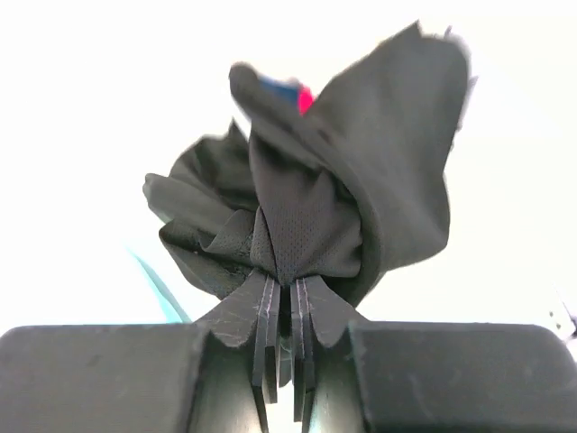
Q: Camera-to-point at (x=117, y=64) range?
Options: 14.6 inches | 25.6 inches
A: 14.6 inches
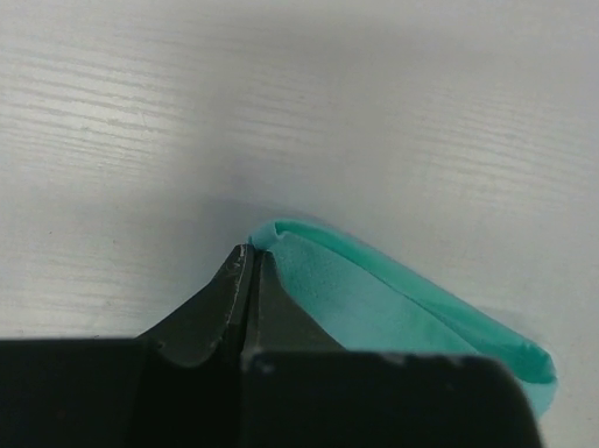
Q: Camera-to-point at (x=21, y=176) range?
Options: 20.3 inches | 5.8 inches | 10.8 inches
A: 5.8 inches
